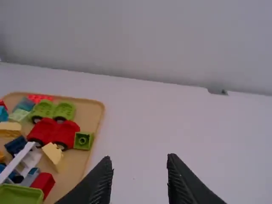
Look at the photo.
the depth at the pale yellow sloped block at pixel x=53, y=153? roughly 30.0 cm
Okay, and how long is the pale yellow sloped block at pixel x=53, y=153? roughly 4.7 cm
